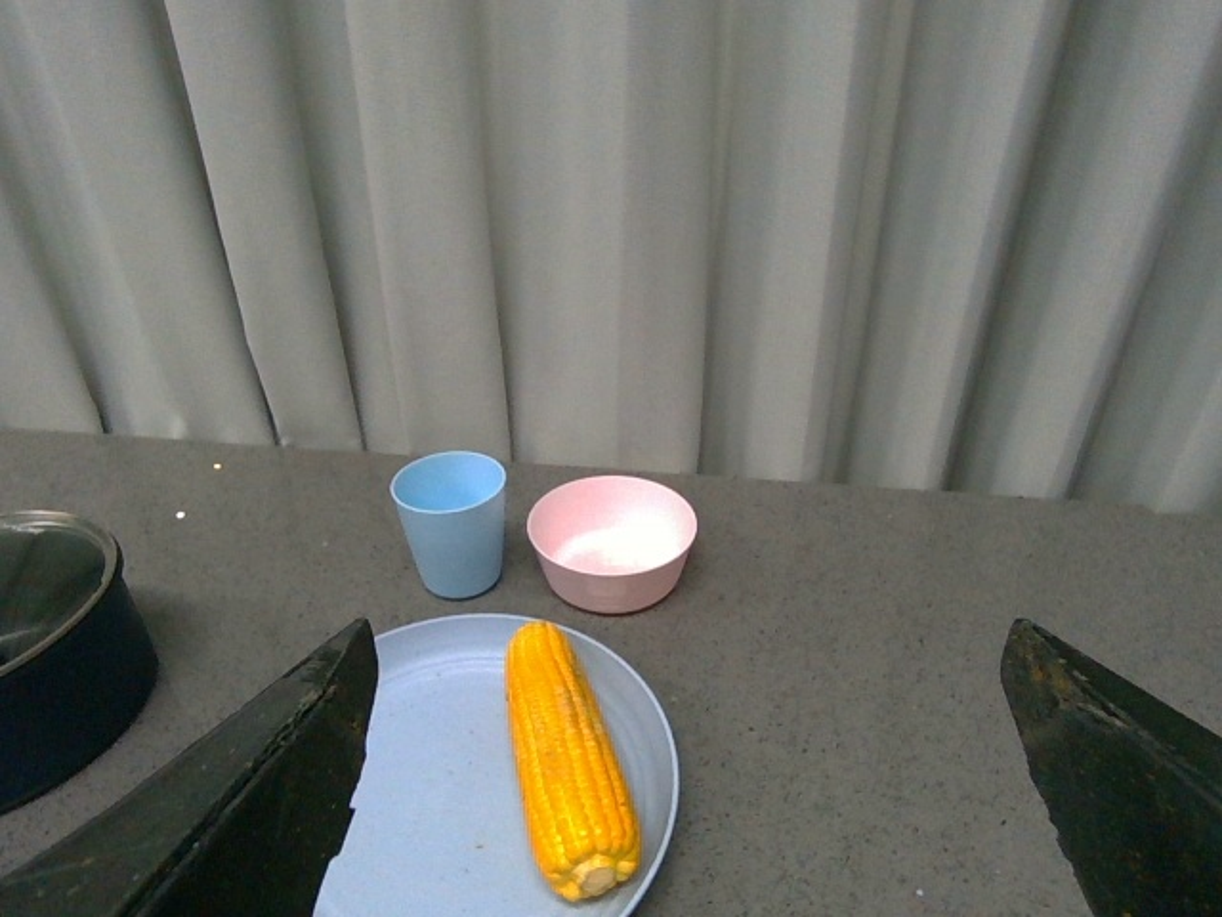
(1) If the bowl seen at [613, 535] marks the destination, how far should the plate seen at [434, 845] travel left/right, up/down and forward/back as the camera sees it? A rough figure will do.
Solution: Right by 89 mm / up by 134 mm / forward by 216 mm.
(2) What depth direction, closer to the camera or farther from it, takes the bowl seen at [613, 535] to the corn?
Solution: Closer.
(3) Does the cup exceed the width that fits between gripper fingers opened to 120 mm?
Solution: No.
